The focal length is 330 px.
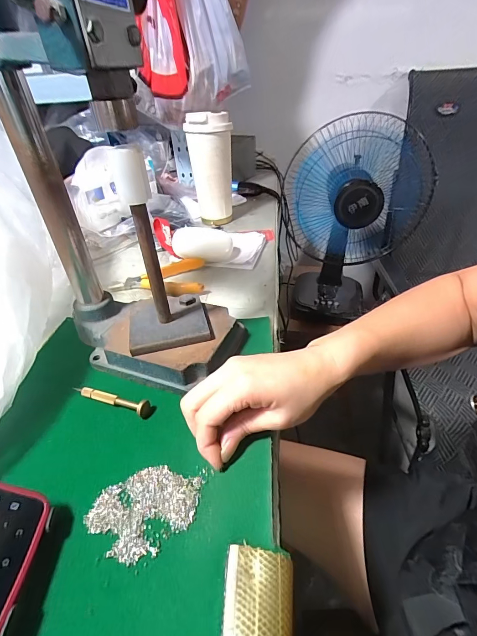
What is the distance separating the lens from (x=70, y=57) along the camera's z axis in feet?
0.66

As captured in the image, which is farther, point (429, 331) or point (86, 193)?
point (86, 193)

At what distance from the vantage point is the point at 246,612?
0.18 metres

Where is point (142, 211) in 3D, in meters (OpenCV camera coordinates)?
(-0.080, -0.089, 0.272)

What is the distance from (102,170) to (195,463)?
0.56m

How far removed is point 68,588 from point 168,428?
0.397 feet

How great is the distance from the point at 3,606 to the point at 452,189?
1257 millimetres

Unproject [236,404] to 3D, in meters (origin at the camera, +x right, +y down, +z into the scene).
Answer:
(-0.001, 0.064, 0.240)

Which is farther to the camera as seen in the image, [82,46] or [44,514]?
[44,514]

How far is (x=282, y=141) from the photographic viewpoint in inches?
44.81

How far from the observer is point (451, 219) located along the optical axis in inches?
40.50

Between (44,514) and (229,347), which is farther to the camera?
(229,347)

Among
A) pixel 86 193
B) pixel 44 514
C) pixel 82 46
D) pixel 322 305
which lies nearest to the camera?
pixel 82 46

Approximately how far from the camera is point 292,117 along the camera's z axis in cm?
106.5

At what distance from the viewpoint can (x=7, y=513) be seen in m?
0.21

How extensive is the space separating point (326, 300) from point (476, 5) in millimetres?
1042

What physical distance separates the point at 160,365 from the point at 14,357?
0.12 m

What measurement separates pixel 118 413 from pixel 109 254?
375 mm

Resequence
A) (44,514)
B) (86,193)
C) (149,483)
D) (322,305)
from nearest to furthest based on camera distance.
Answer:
(44,514), (149,483), (86,193), (322,305)

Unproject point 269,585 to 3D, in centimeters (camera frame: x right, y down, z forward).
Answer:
(1.9, 16.1, 19.6)

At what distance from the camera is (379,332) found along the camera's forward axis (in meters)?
0.30

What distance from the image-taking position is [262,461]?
0.26 metres

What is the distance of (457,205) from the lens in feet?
3.31
